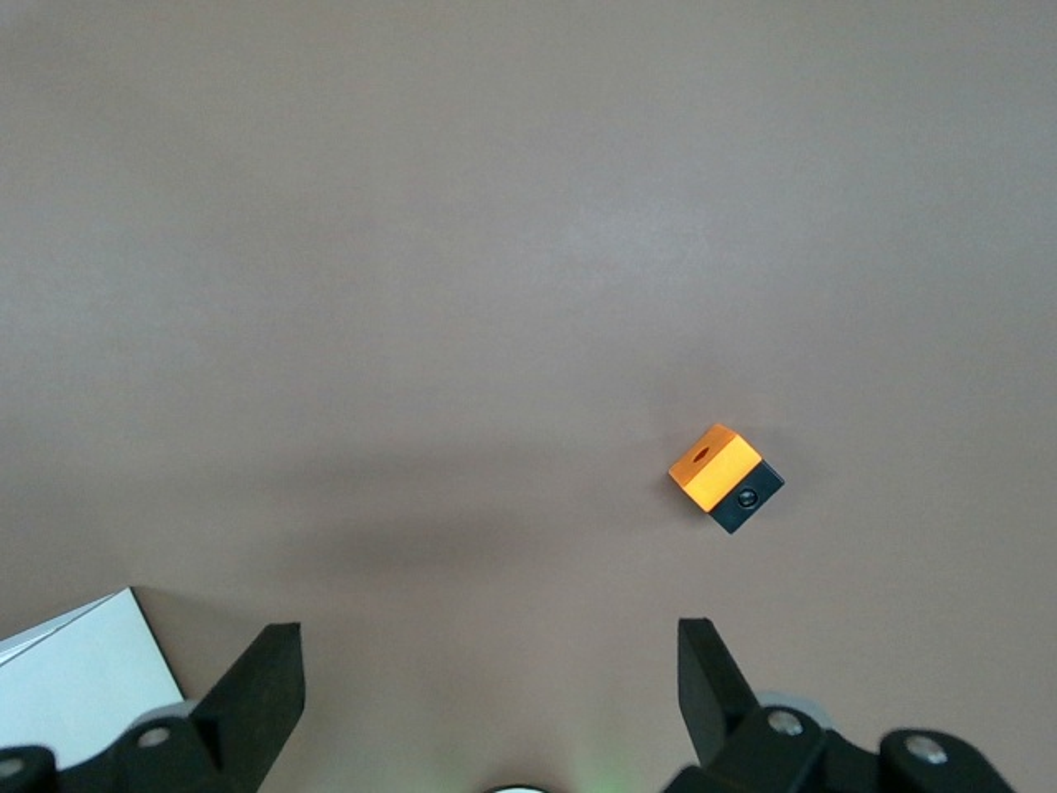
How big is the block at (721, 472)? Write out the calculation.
Real size ≈ 8.7 cm
Edge pixels: (694, 445), (757, 508)
Apparent size = √((757 − 694)² + (508 − 445)²) = 89 px
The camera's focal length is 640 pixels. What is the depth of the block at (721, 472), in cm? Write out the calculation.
Depth = focal length × real size ÷ apparent size = 640 × 8.7 ÷ 89 = 62.6 cm
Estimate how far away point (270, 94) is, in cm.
62.5
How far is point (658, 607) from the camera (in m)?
0.680
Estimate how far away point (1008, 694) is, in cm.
68.7
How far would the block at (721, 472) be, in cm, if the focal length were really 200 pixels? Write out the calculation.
Depth = focal length × real size ÷ apparent size = 200 × 8.7 ÷ 89 = 19.6 cm
